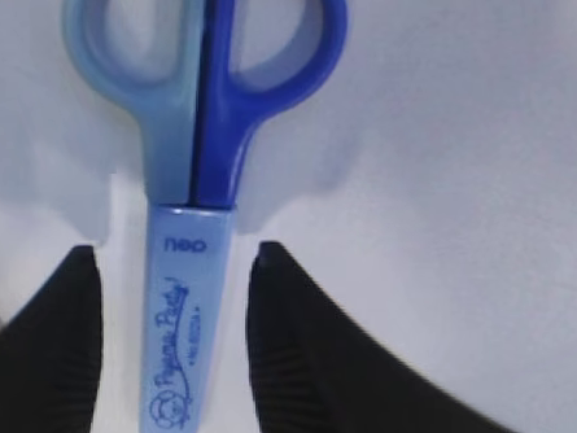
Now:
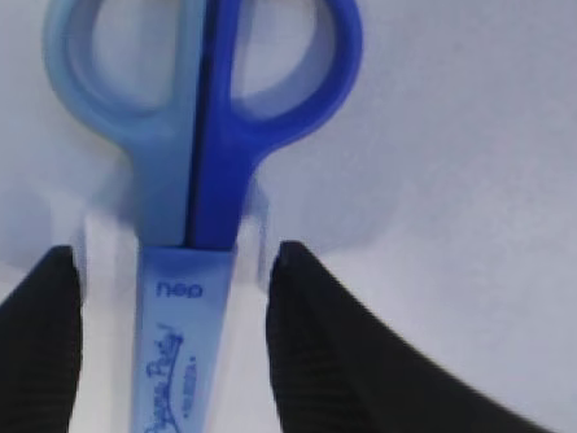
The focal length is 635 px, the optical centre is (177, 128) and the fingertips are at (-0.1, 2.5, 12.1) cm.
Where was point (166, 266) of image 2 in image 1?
[173, 224]
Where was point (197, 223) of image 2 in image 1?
[201, 184]
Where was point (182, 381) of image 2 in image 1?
[187, 330]
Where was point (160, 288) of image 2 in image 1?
[167, 243]
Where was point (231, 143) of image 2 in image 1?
[230, 112]
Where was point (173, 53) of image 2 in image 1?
[177, 30]
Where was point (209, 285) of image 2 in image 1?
[211, 241]
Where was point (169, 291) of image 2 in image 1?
[175, 246]
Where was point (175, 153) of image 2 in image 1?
[180, 121]
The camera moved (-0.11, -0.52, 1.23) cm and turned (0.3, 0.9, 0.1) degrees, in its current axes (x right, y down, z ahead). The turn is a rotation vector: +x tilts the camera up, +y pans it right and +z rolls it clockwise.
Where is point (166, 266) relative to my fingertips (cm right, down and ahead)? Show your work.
Match in image 1: (173, 224)
Lens distortion: small
Corrected for the turn = (173, 224) rotated by (-0.3, -0.9, -0.1) degrees = (163, 227)
Shift in y = 227 − 266 = -39 px
Pixels from centre = 227 − 128 = 99 px
Depth = (focal length × move down − pixels from centre × move ahead) / shift = (635 × (-0.52) − 99 × 1.23) / (-39) = (-330.2 − 121.77) / (-39) = -451.97 / (-39) = 11.6 cm
Right of the camera = (x − centre x) × depth / focal length = (166 − 177) × 11.6 / 635 = -0.2 cm
Down from the camera = (y − centre y) × depth / focal length = (266 − 128) × 11.6 / 635 = 2.5 cm
From the fingertips = (right, down, depth) − fingertips = (-0.2, 2.5, 11.6) − (-0.1, 2.5, 12.1) = (-0.1, 0.0, -0.5) cm
Between the fingers? yes
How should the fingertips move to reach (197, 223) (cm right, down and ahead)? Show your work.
Match in image 1: (201, 184)
Lens distortion: small
Corrected for the turn = (201, 184) rotated by (-0.3, -0.9, -0.1) degrees = (191, 187)
Shift in y = 187 − 223 = -36 px
Pixels from centre = 187 − 128 = 59 px
Depth = (focal length × move down − pixels from centre × move ahead) / shift = (635 × (-0.52) − 59 × 1.23) / (-36) = (-330.2 − 72.57) / (-36) = -402.77 / (-36) = 11.2 cm
Right of the camera = (x − centre x) × depth / focal length = (197 − 177) × 11.2 / 635 = 0.4 cm
Down from the camera = (y − centre y) × depth / focal length = (223 − 128) × 11.2 / 635 = 1.7 cm
From the fingertips = (right, down, depth) − fingertips = (0.4, 1.7, 11.2) − (-0.1, 2.5, 12.1) = (0.5, -0.8, -0.9) cm
Between the fingers? maybe
